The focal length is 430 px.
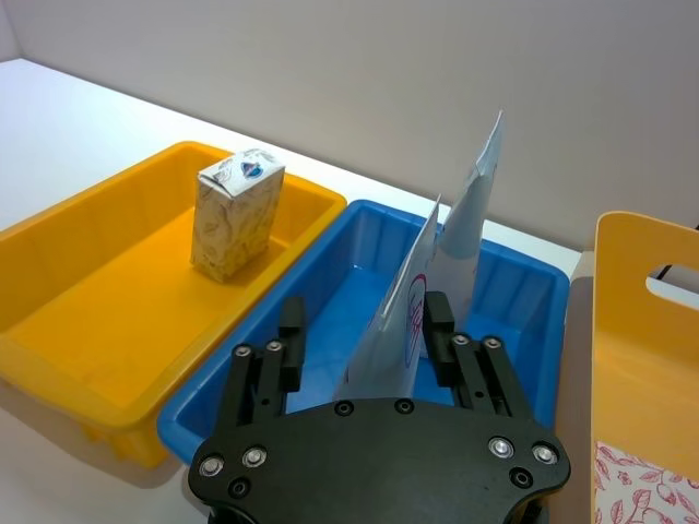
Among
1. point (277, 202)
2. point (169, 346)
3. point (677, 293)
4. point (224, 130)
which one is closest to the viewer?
point (169, 346)

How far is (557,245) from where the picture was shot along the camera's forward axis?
17.88 inches

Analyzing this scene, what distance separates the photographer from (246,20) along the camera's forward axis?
0.471 meters

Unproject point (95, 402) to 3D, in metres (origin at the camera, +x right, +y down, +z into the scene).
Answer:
(-0.120, 0.067, 0.199)

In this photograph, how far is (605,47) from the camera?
0.362 m

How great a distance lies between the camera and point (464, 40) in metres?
0.400

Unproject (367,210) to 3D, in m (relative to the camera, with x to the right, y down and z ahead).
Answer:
(0.013, -0.040, 0.348)

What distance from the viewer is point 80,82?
0.597 meters

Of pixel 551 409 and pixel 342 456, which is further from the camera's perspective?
pixel 551 409

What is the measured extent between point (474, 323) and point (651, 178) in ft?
0.763

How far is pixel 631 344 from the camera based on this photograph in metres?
0.352

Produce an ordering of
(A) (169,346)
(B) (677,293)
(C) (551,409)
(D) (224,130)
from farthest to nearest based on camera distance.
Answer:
(D) (224,130)
(B) (677,293)
(A) (169,346)
(C) (551,409)

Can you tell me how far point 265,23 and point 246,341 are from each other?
1.251 feet

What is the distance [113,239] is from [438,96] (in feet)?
1.092

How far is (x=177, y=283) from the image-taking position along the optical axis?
1.133ft

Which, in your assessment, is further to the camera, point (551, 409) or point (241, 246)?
point (241, 246)

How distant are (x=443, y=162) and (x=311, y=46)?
190 mm

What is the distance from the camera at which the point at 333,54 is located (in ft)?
1.493

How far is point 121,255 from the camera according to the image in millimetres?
356

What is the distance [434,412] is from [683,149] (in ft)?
1.335

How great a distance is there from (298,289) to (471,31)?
29.4 centimetres

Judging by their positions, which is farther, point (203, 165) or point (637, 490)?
point (203, 165)

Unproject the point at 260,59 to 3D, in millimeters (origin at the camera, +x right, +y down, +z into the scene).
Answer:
(-105, -231, 492)
